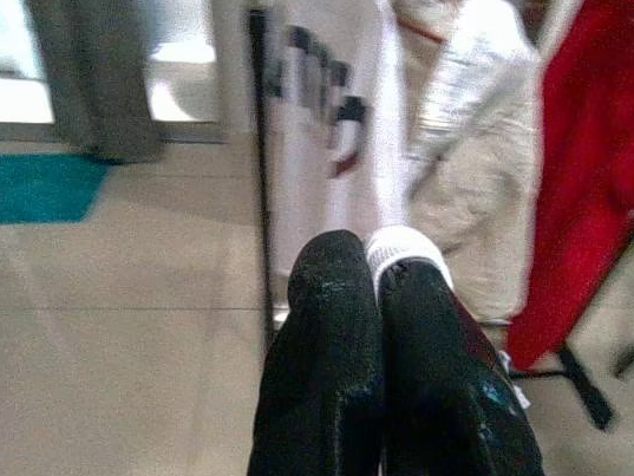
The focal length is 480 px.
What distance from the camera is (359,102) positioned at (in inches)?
18.23

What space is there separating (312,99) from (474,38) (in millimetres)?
197

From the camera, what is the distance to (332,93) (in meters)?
0.518

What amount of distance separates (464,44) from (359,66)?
11.6 centimetres

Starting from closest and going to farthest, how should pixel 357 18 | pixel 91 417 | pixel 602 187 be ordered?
pixel 357 18 → pixel 602 187 → pixel 91 417

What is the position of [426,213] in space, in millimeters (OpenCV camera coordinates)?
(143, -32, 614)

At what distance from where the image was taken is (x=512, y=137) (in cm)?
51.1

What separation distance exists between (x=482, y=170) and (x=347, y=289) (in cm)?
52.1

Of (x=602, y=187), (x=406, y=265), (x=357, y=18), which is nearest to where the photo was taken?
(x=406, y=265)

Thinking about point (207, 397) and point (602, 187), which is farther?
point (207, 397)

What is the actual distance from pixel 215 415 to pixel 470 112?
704mm

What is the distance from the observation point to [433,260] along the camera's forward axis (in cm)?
8.2

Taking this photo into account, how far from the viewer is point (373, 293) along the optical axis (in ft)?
0.244

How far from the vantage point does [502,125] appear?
510 mm

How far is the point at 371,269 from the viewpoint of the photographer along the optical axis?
0.270 feet

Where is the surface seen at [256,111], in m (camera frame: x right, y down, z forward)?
(-0.074, -0.158, 0.595)

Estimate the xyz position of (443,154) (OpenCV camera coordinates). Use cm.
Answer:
(14.8, -9.8, 55.0)

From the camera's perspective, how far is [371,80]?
0.440m

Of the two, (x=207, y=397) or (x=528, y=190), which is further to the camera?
(x=207, y=397)

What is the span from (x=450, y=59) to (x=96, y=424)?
841mm

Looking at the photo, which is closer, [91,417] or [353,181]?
[353,181]

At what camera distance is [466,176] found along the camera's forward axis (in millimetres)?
558

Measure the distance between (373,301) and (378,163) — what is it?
39.2 centimetres
